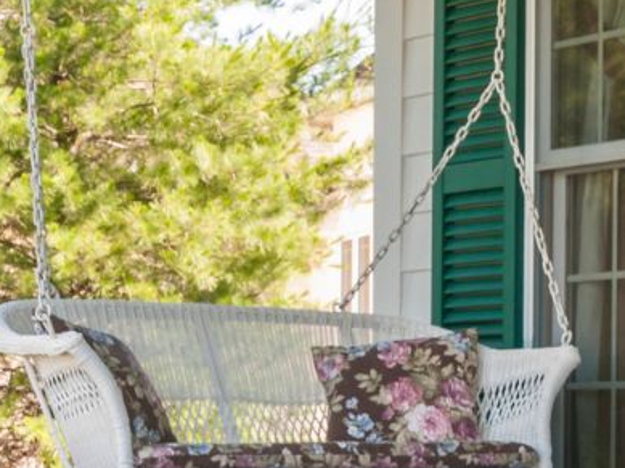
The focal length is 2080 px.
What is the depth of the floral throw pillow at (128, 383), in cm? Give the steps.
Edges: (57, 316), (146, 447)
True size ≈ 36.9 cm
Apparent size = √((146 - 57)² + (447 - 316)²) = 158 px
Distance from the camera = focal length · true size / apparent size = 2080 · 36.9 / 158 = 485.8 cm
